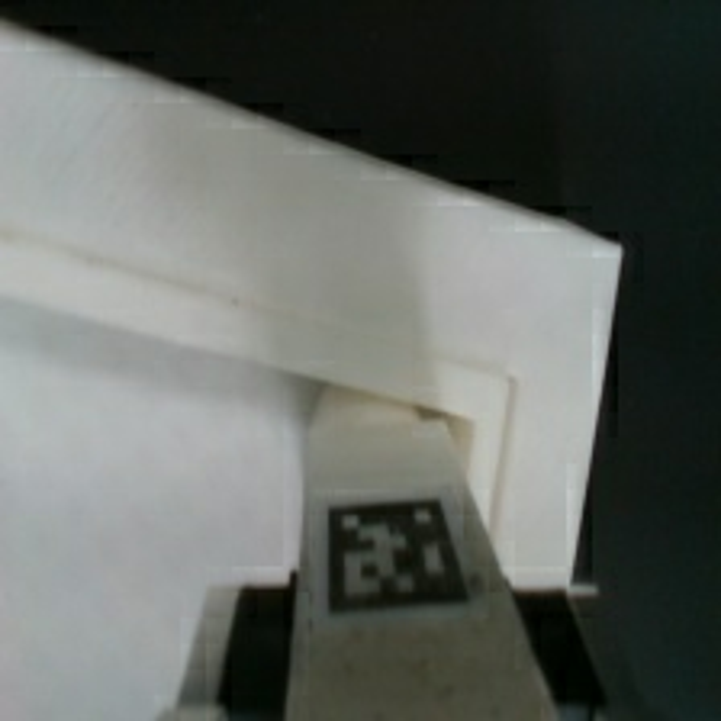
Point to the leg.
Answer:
(394, 532)

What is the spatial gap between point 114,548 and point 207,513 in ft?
0.084

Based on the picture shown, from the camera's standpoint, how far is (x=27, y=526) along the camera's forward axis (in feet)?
0.445

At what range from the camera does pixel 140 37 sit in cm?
12.1

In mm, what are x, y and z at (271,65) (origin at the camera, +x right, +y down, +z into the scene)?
(-23, -40, 125)

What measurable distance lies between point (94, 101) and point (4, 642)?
95 millimetres

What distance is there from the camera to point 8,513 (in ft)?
0.441

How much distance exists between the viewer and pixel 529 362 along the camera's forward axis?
0.379 ft

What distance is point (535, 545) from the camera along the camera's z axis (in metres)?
0.124

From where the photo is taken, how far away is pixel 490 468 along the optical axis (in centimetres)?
11.9

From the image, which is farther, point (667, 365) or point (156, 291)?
point (667, 365)

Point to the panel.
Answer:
(194, 387)

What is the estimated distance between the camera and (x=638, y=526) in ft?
0.518

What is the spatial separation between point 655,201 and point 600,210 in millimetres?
16

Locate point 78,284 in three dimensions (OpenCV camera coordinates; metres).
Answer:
(-0.059, -0.008, 0.105)

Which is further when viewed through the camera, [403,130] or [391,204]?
[403,130]

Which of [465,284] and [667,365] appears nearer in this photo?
[465,284]

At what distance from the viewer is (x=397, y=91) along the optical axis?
129 millimetres

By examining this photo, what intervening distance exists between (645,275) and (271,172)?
10.7 cm
